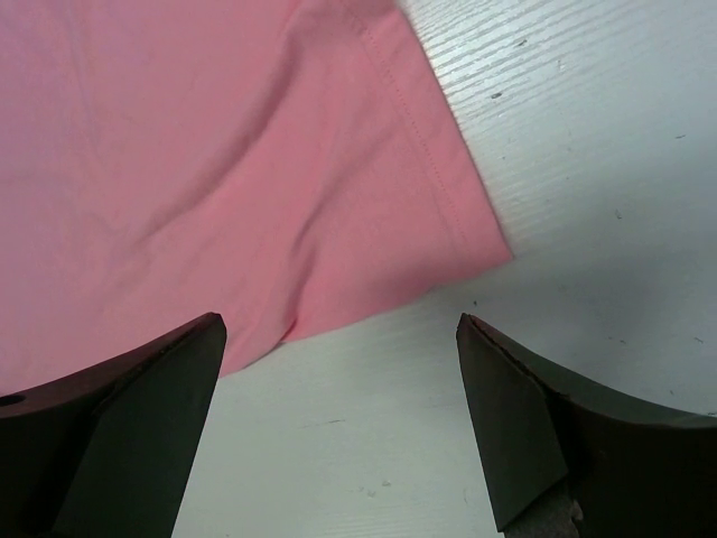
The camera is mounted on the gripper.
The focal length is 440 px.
Depth-wise, how much farther is the surface at <406, 488> than the surface at <138, 423>?

18.2 centimetres.

So how far is the surface at <614, 168> from the surface at <138, 423>?

19.4 centimetres.

How far back from the lens is the surface at <531, 442>?

8.8 centimetres.

Taking the surface at <614, 168> as the closer one, how much farther is the surface at <345, 183>?

4.6 centimetres.

Please compute the straight-line distance between the surface at <406, 488> and the surface at <531, 442>.

21.1 centimetres.

What's the depth to the surface at <553, 178>?

19.2 centimetres.

Please tell me the depth of the surface at <539, 207> as seen from the camera.

19.8 centimetres.

Judging from the image, how far is the surface at <345, 183> from the surface at <553, 178>?

10.0 centimetres.

